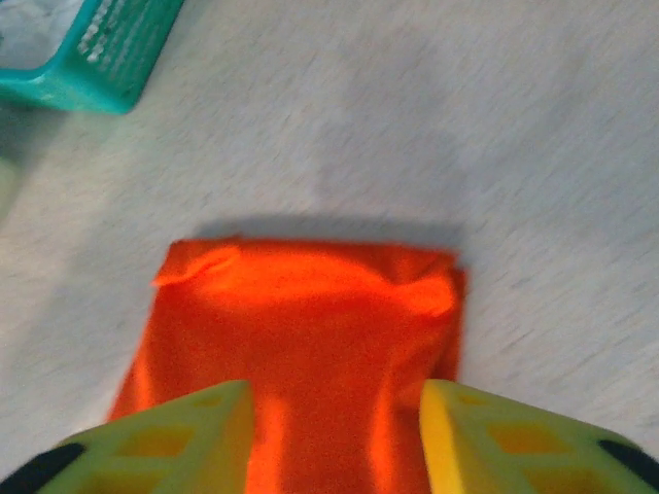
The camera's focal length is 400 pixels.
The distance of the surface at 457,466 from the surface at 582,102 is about 31.0cm.
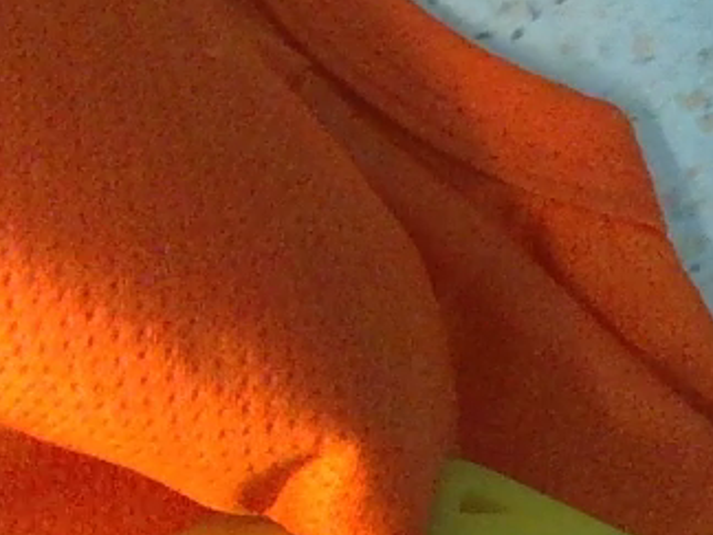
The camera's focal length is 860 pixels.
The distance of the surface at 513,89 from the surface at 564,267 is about 2.4cm.
